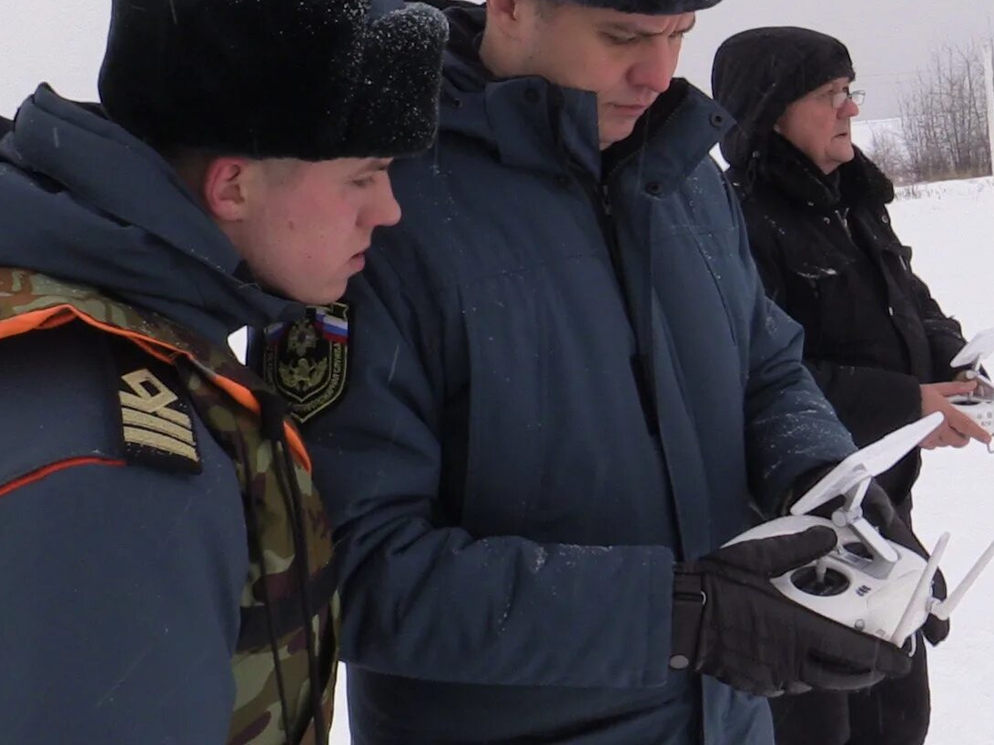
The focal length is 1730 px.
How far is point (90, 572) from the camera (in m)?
1.040
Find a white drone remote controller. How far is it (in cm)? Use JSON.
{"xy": [869, 557], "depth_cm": 156.1}
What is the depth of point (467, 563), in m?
1.411
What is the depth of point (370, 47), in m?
1.269
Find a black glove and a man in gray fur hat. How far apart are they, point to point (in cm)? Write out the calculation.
Black glove: at (770, 623), depth ≈ 142.1 cm
Man in gray fur hat: at (571, 338), depth ≈ 153.7 cm
Gap across the image ≈ 28.1 cm
Depth gap = 153.7 - 142.1 = 11.6 cm
Total distance = √(gap across the image² + depth gap²) = √(28.1² + 11.6²) = 30.4 cm
